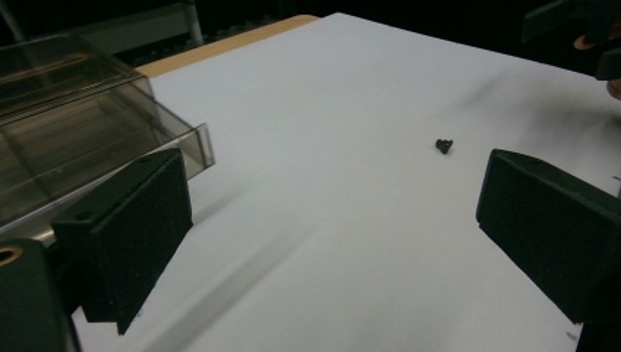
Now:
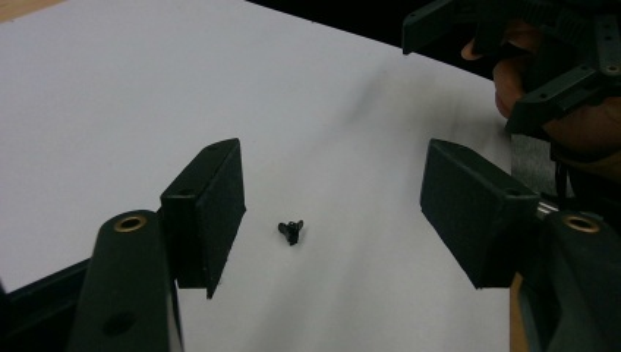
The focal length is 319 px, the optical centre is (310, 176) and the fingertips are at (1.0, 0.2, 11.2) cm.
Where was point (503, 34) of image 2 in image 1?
[610, 29]
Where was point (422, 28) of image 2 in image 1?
[540, 19]
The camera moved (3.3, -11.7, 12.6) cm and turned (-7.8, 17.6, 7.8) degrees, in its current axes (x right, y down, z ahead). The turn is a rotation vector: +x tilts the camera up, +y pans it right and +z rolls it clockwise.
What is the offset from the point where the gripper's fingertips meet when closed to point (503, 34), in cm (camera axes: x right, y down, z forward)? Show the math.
Same point in image 1: (610, 29)
Lens distortion: small
Without the rotation = (610, 29) rotated by (7.8, -17.6, -7.8) degrees = (456, -21)
Shift in y = -21 - 34 = -55 px
Pixels from centre = -21 - 176 = -197 px
Depth = (focal length × move down - pixels from centre × move ahead) / shift = (319 × (-11.7) - (-197) × 12.6) / (-55) = (-3732.3 - (-2482.2)) / (-55) = -1250.1 / (-55) = 22.7 cm
Right of the camera = (x - centre x) × depth / focal length = (503 - 310) × 22.7 / 319 = 13.7 cm
Down from the camera = (y - centre y) × depth / focal length = (34 - 176) × 22.7 / 319 = -10.1 cm
From the fingertips = (right, down, depth) - fingertips = (13.7, -10.1, 22.7) - (1.0, 0.2, 11.2) = (12.7, -10.3, 11.5) cm
Between the fingers? no
